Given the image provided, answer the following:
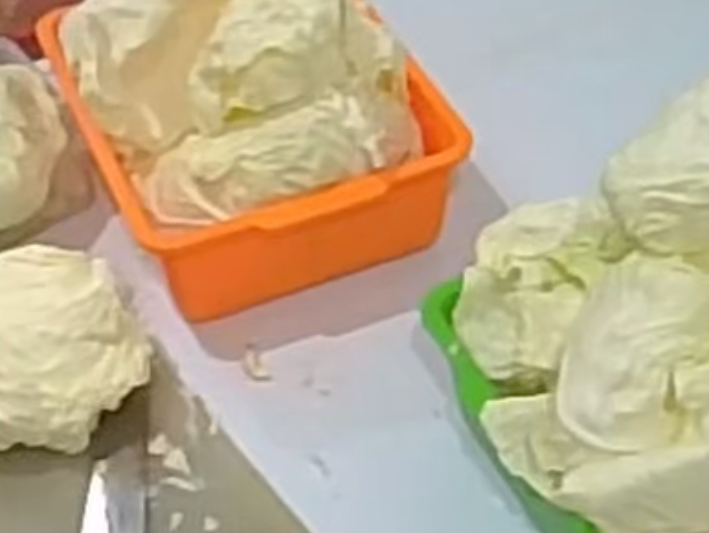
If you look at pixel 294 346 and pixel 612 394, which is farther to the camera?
pixel 294 346

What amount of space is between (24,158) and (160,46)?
0.132 metres

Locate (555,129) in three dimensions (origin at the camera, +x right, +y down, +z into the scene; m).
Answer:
(0.170, -0.116, 1.189)

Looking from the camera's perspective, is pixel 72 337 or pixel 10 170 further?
pixel 10 170

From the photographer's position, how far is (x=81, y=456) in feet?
2.968

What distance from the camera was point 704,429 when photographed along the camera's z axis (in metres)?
0.683

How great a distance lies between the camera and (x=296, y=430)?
91.5cm

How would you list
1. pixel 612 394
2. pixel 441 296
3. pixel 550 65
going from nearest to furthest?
1. pixel 612 394
2. pixel 441 296
3. pixel 550 65

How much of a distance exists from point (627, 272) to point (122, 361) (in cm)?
33.3

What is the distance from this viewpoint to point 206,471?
34.58 inches

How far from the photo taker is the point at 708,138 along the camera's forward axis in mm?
697

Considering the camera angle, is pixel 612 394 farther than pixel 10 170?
No

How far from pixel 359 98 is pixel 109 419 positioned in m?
0.265

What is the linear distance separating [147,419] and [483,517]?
0.744 feet

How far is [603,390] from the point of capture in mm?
689

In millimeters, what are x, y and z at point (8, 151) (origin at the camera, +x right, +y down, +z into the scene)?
(-238, -79, 993)

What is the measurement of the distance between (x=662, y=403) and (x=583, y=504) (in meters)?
0.063

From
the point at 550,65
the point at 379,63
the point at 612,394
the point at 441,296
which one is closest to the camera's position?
the point at 612,394

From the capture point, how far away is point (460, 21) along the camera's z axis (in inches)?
51.73

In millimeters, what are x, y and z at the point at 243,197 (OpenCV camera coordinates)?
(-72, -45, 928)

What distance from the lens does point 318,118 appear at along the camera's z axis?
92.3 centimetres

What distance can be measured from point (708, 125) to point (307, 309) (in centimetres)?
40.2

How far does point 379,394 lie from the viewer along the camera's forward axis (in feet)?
3.079
